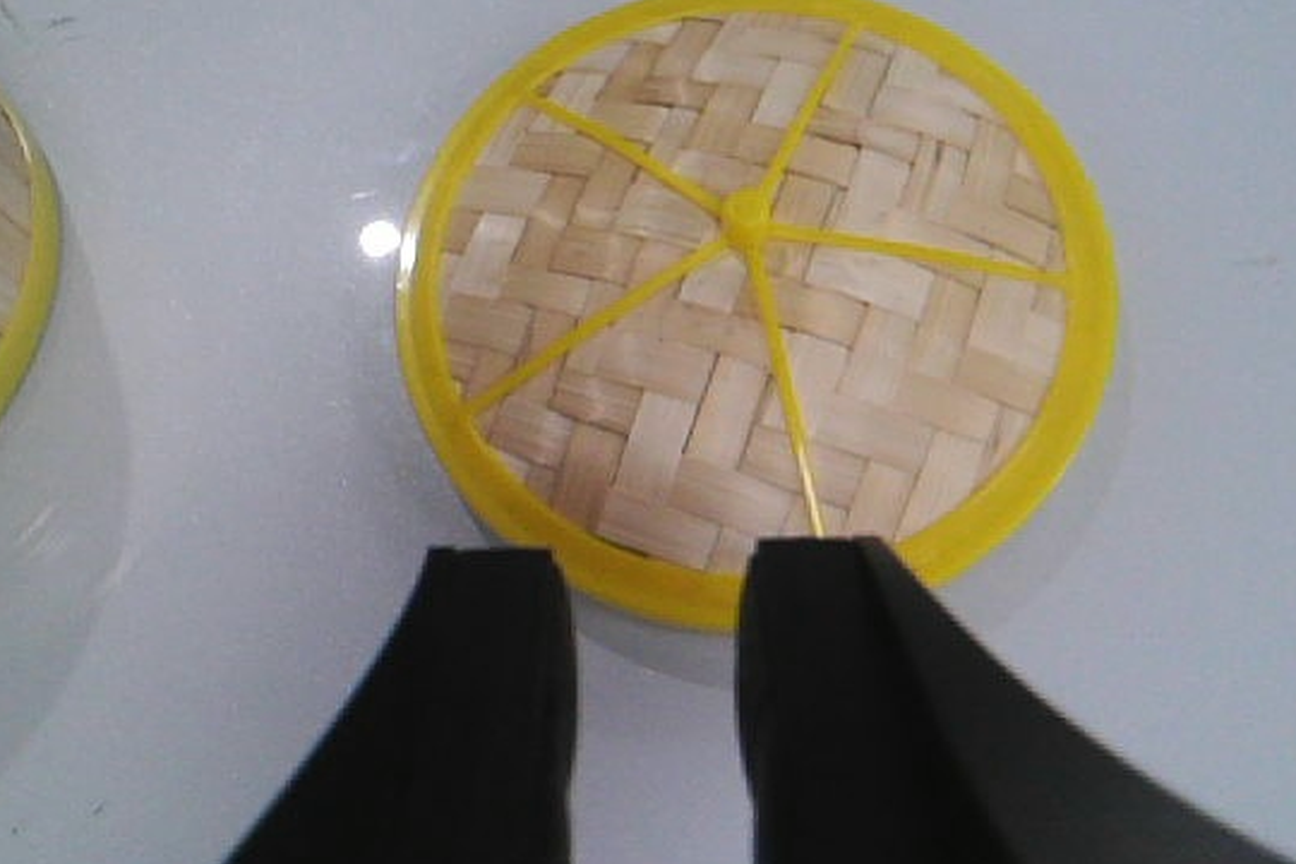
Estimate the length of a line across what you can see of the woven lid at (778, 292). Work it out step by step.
True size ≈ 21.8 cm
Edges: (406, 372), (1100, 224)
Apparent size = sqrt((1100 - 406)^2 + (372 - 224)^2) = 710 px
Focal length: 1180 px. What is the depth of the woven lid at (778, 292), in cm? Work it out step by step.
Depth = focal length * true size / apparent size = 1180 * 21.8 / 710 = 36.2 cm
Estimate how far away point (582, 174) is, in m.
0.372
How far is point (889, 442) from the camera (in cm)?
33.2
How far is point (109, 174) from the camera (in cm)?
41.7
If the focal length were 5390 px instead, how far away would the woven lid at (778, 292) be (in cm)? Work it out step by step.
Depth = focal length * true size / apparent size = 5390 * 21.8 / 710 = 165.5 cm
